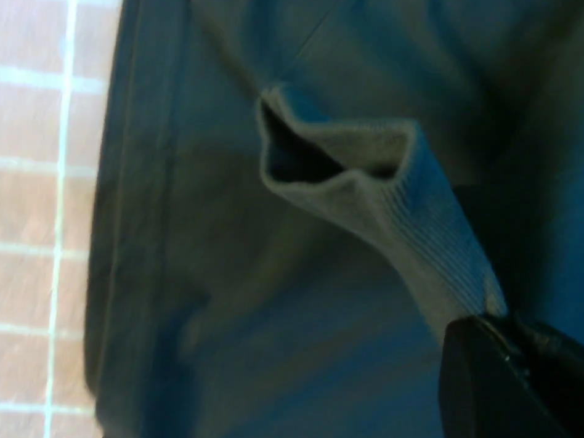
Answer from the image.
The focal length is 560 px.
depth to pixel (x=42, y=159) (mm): 243
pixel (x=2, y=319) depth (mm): 252
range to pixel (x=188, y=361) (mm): 259
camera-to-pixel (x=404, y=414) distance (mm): 284
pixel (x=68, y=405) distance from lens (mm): 262
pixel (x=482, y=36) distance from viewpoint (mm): 253
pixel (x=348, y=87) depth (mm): 248
